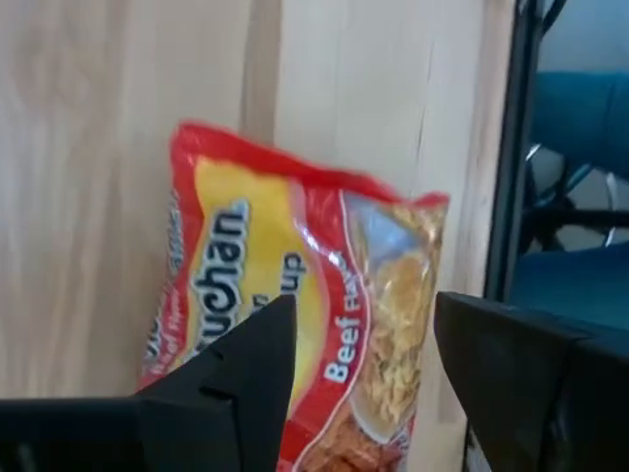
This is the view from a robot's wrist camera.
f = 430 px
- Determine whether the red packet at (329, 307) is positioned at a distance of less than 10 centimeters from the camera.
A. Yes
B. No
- B.
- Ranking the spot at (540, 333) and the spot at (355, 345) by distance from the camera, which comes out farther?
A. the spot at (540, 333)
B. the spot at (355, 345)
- B.
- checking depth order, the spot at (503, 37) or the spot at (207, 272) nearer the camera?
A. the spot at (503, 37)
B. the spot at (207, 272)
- B.
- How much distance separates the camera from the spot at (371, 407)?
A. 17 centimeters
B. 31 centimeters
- A.
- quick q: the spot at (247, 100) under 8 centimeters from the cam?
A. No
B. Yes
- A.
